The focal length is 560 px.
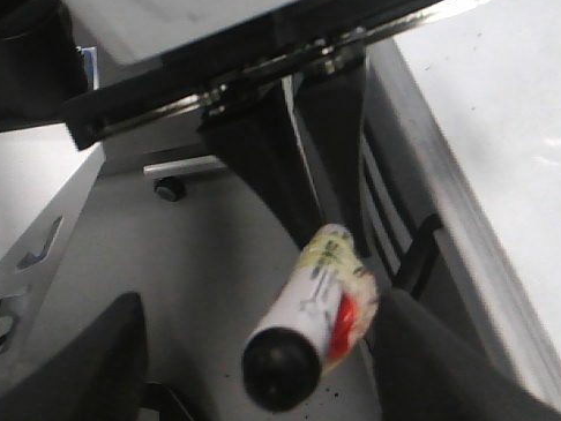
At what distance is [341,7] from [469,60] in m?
0.159

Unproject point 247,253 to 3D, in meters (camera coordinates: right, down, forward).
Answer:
(-0.073, 0.095, 1.260)

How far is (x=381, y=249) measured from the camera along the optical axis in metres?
0.532

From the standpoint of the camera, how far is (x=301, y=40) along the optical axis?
17.0 centimetres

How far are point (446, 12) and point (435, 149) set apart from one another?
140 mm

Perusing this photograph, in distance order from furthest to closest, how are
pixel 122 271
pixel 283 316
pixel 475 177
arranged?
1. pixel 122 271
2. pixel 475 177
3. pixel 283 316

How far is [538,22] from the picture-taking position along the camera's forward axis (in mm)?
279

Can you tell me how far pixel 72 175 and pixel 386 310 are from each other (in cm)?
37.9

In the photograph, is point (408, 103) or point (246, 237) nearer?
point (408, 103)

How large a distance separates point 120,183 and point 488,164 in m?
1.180

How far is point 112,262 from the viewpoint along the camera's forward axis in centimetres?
127.6

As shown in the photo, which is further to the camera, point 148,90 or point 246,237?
point 246,237

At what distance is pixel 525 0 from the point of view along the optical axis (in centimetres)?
28.7

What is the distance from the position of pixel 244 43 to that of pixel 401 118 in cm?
17.2

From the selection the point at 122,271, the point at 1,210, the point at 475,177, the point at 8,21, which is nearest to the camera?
the point at 475,177

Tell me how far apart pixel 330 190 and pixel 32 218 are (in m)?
0.313

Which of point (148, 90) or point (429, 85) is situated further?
point (429, 85)

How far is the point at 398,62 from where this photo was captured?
33.6 centimetres

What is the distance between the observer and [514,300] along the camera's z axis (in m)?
0.254

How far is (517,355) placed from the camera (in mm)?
244

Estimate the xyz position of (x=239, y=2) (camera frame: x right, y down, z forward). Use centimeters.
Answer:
(-0.8, -3.9, 10.5)

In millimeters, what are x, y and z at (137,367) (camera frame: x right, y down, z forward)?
(-25, 28, 102)

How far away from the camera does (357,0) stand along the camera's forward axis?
16.9cm
